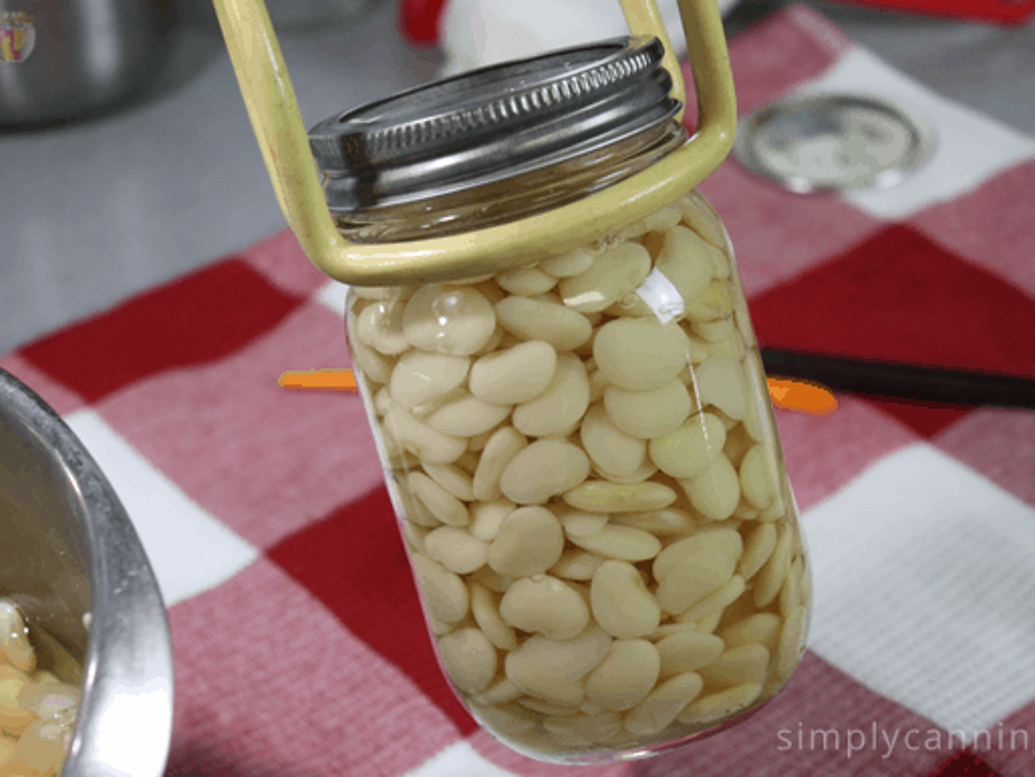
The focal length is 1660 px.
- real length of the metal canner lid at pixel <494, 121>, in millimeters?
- 71 millimeters.
